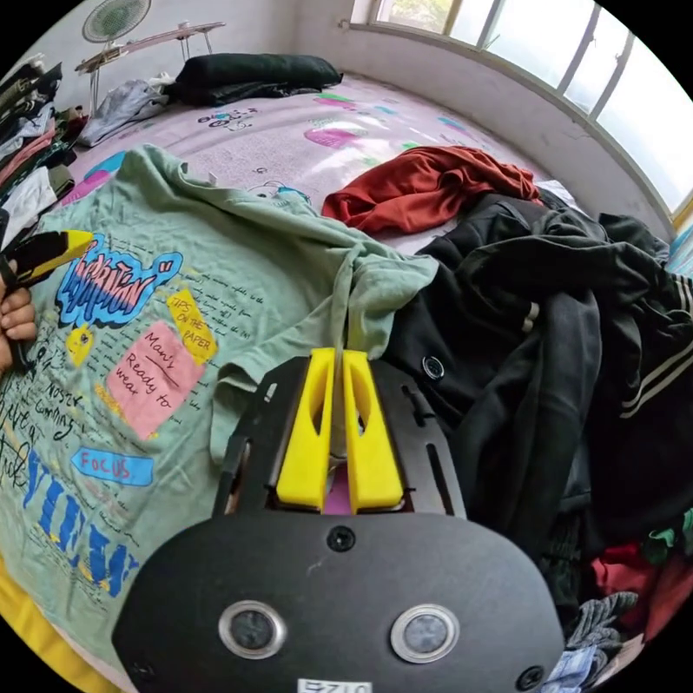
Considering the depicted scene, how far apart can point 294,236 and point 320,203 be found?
14.2cm

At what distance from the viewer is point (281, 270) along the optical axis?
309 millimetres

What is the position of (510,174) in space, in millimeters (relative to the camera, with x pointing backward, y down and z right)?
(-423, -410, 399)

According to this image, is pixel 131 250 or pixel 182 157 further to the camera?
pixel 182 157

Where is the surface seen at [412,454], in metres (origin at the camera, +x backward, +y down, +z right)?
(-0.069, 0.033, 0.021)

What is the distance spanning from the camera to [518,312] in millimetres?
237

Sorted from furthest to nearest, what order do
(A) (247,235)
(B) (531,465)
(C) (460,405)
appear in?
(A) (247,235) → (C) (460,405) → (B) (531,465)

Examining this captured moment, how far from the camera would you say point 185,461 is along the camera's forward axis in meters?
0.20

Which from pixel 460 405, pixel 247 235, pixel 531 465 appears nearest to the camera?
pixel 531 465

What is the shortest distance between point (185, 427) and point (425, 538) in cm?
26.1

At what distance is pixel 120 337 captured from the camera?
0.758 ft

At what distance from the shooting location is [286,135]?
49.5 cm

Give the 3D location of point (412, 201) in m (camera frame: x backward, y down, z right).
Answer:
(-0.365, -0.248, 0.114)

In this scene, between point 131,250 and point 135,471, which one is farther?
point 131,250

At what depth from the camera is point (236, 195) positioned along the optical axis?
0.31 m

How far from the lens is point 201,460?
0.680 ft

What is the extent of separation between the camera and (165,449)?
7.94 inches

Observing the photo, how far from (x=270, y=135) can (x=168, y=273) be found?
504 millimetres

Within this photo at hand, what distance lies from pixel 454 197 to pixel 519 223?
0.17 m

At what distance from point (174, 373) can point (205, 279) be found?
0.13 m

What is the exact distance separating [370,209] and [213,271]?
0.27m

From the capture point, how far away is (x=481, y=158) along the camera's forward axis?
39.2 centimetres

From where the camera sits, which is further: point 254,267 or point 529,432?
point 254,267
